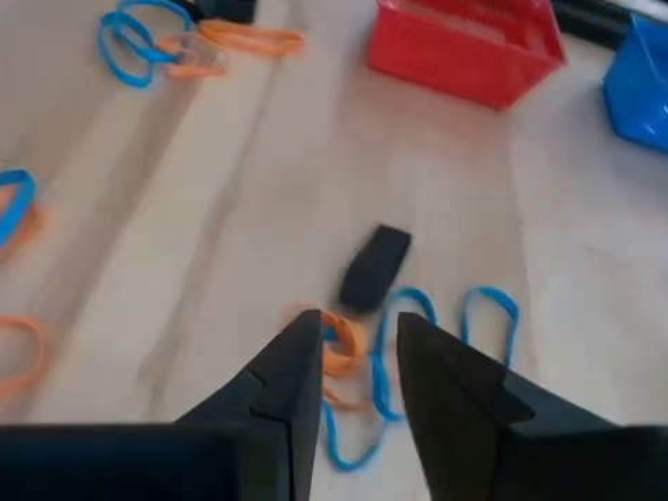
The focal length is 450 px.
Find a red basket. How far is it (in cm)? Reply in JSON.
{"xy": [475, 48], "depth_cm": 33.3}
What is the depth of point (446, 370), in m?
0.076
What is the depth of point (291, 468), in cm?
6.7
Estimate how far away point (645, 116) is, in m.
0.380
